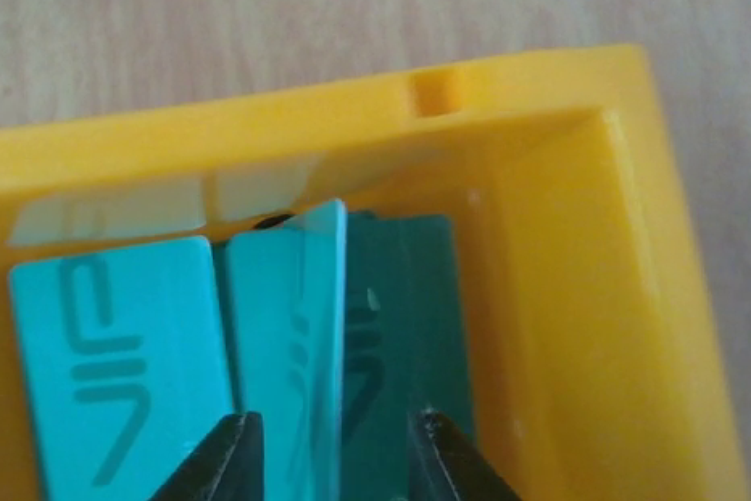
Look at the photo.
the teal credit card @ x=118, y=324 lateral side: Left
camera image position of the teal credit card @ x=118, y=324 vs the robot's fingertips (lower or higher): Higher
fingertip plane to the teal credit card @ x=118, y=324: 5 cm
